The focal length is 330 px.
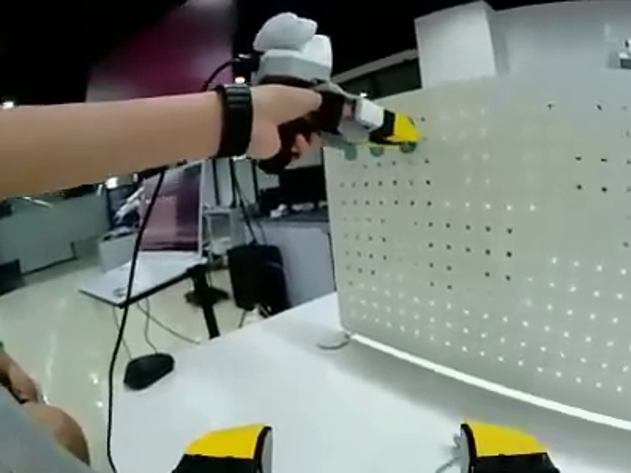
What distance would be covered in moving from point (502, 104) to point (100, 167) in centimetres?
37.0

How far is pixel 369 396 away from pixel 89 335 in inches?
128.85

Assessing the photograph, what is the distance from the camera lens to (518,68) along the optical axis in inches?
84.00

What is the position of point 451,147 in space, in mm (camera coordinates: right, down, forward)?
(151, -104, 346)

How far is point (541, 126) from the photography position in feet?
0.85

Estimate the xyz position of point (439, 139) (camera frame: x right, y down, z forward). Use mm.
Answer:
(139, -116, 357)

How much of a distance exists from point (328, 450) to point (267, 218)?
2.78m

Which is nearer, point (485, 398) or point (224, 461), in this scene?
point (224, 461)

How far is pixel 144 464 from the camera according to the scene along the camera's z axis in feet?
0.91

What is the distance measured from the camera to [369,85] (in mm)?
3951

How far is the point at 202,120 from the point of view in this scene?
23.6 cm

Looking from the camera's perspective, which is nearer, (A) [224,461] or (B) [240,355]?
(A) [224,461]

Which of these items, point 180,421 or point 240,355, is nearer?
point 180,421

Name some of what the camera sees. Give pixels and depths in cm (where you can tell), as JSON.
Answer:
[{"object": "green hooks", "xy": [376, 150]}, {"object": "white table", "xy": [328, 387], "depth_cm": 41.7}]

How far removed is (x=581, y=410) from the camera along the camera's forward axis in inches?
9.92

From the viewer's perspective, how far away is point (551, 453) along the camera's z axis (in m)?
0.21

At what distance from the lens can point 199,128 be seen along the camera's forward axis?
0.24 m

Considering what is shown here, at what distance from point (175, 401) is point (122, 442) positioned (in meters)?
0.11
